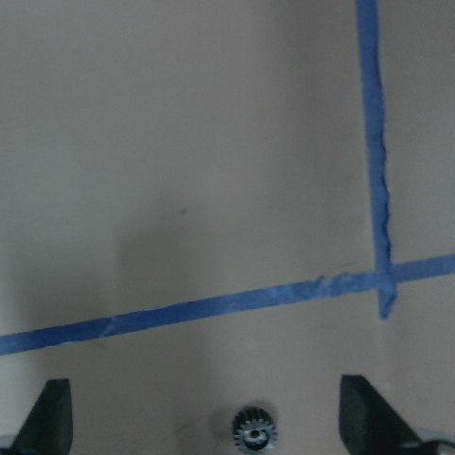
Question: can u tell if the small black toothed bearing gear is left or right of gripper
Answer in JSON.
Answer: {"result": "right"}

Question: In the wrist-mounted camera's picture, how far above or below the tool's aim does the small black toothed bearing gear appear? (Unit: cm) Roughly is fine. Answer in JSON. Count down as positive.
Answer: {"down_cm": 5}

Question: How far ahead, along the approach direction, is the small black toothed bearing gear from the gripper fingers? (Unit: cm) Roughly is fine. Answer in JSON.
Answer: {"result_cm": 6}

